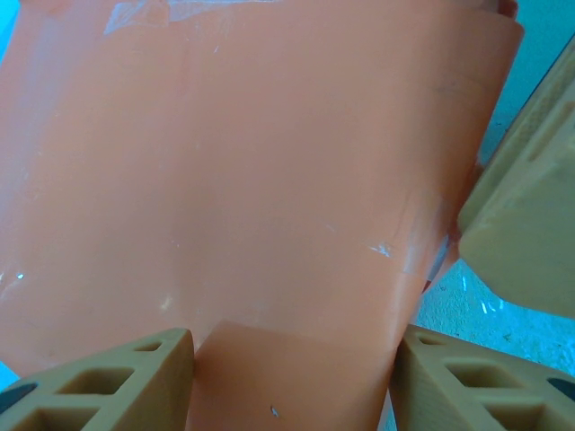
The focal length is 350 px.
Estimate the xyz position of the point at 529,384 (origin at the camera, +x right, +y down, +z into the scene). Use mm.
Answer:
(43, 30, 61)

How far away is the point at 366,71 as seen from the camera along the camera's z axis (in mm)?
85

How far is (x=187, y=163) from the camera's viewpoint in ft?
0.342

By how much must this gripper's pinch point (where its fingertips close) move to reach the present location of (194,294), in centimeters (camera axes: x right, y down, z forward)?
(-2.5, -1.2, 0.2)

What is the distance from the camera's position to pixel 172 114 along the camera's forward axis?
0.110 m

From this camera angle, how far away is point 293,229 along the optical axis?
0.086 meters

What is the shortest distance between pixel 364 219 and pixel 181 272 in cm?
5.3

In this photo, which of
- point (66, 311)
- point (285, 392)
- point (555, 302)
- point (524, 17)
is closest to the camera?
point (555, 302)

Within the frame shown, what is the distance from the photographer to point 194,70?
109 millimetres

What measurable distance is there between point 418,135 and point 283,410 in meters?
0.069

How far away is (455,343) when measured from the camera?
7.7 centimetres

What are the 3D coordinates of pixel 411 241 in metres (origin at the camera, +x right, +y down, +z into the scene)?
(0.028, 0.006, 0.076)

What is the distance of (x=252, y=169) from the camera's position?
0.309ft

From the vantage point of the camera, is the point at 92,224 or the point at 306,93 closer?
the point at 306,93

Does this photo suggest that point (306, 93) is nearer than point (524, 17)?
Yes

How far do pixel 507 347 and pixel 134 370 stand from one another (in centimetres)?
12.5

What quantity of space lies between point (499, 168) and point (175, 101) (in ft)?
0.301

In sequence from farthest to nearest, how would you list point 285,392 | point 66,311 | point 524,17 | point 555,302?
point 524,17 > point 66,311 > point 285,392 > point 555,302

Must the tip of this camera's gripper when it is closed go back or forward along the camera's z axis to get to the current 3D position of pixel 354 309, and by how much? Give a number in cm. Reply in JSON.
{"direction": "back", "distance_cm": 1.7}

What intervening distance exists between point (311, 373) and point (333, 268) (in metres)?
0.024

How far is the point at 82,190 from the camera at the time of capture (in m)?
0.120

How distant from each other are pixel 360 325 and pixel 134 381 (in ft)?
0.153

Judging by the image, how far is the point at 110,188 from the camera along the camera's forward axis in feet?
0.378

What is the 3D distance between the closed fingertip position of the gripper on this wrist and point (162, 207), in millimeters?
53

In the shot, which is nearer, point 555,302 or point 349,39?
point 555,302

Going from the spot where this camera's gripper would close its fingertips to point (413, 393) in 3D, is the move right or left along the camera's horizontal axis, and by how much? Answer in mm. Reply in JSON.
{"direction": "right", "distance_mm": 27}

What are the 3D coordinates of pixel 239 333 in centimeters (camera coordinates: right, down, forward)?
(-1.1, 3.0, 8.6)
